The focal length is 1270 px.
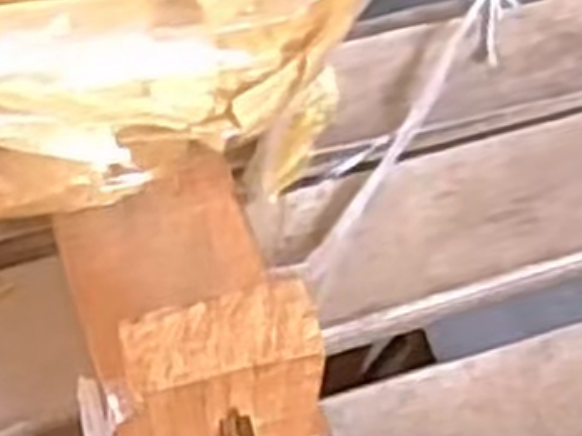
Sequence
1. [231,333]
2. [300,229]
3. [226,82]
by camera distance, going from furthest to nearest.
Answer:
[300,229], [226,82], [231,333]

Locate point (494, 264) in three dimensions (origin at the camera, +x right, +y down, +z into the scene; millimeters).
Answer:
(67, 16, 428)

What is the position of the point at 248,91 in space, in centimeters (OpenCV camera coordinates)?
(-1.3, -3.9, 39.1)

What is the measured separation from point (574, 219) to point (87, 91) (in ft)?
0.583

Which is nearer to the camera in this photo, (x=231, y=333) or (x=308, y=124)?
(x=231, y=333)

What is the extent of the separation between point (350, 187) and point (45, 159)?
0.113 metres

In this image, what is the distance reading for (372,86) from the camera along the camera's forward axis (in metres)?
0.465

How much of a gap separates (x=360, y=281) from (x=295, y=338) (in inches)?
6.00

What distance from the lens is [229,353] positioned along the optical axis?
0.270m

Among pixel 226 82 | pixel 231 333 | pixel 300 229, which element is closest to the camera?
pixel 231 333

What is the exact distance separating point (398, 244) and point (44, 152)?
0.127m

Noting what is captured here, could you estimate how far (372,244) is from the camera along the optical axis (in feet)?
1.413

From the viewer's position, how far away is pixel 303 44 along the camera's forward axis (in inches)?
15.66

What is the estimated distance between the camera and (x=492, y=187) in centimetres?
44.9

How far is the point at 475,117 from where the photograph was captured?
0.463 m

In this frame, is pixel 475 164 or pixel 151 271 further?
pixel 475 164

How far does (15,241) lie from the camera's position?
41.4 centimetres

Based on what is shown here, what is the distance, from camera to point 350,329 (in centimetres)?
41.6

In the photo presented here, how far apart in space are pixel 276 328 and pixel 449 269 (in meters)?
0.164

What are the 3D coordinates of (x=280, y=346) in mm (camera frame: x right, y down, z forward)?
(-2, 27, 271)

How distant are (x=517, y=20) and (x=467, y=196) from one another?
0.080m

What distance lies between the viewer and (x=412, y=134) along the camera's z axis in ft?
1.470
